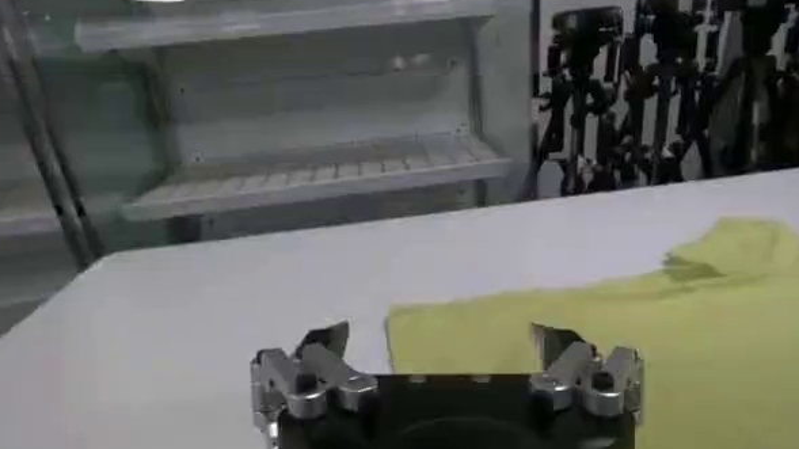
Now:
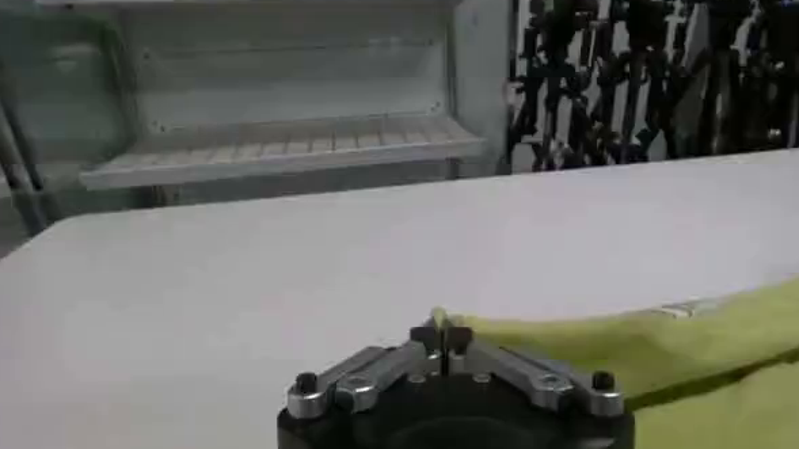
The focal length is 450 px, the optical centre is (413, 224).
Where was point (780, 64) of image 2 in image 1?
out of view
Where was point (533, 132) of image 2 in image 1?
[560, 149]
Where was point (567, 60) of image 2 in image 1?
[592, 76]
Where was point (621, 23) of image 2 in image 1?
[648, 36]
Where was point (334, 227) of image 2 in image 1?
[361, 258]
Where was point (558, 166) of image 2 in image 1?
[586, 183]
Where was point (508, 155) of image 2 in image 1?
[534, 173]
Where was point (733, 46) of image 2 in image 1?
[769, 53]
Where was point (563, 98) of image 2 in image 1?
[589, 115]
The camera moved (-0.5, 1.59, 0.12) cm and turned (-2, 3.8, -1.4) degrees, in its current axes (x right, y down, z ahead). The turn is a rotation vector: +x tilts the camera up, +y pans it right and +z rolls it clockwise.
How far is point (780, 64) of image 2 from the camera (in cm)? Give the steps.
Match in image 1: out of view, so can't triangulate
Estimated depth ≈ 130.6 cm
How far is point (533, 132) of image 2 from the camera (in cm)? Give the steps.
Match in image 1: (560, 149)
Lens distortion: small
Corrected for the turn = (560, 149) rotated by (2, -3.8, 1.4) degrees = (530, 138)
Shift in y = 138 - 132 = 6 px, too small to triangulate
Estimated depth ≈ 127.7 cm
